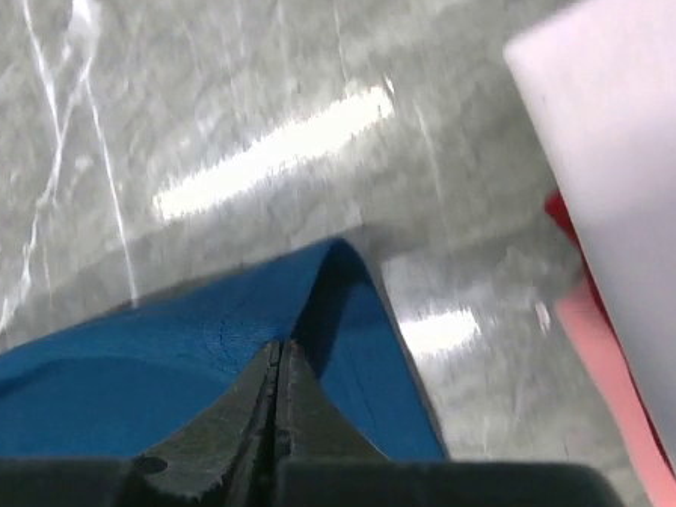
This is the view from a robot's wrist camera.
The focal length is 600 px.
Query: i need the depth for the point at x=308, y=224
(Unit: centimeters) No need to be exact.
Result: 20 cm.
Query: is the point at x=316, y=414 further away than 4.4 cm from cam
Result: Yes.
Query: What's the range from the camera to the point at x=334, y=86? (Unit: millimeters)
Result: 186 mm.
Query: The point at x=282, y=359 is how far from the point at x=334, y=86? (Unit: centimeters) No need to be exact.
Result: 9 cm.
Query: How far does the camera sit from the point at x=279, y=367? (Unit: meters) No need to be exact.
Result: 0.12 m.
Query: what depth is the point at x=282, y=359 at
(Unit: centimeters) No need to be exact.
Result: 13 cm.
